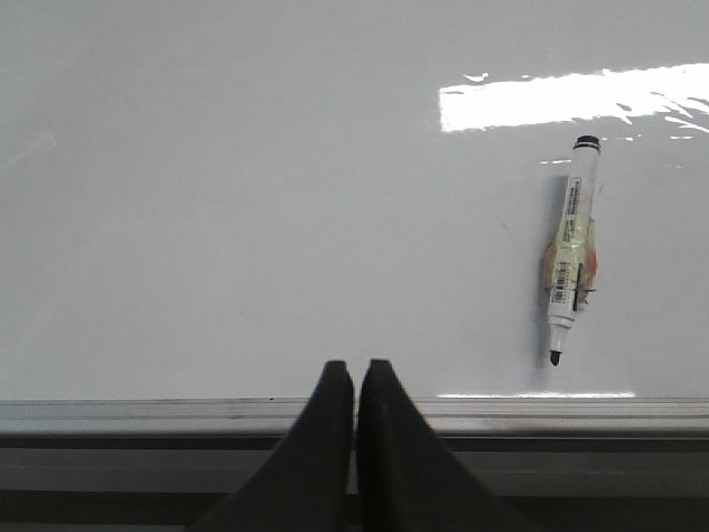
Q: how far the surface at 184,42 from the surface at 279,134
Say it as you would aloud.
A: One hundred five millimetres
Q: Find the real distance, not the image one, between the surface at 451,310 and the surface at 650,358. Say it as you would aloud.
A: One hundred fourteen millimetres
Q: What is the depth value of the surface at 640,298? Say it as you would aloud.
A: Three hundred twenty-eight millimetres
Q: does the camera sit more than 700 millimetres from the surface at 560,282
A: No
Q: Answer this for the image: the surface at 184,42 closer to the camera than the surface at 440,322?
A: No
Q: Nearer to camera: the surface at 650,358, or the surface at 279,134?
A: The surface at 650,358
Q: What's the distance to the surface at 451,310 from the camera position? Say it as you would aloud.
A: Three hundred thirty-one millimetres
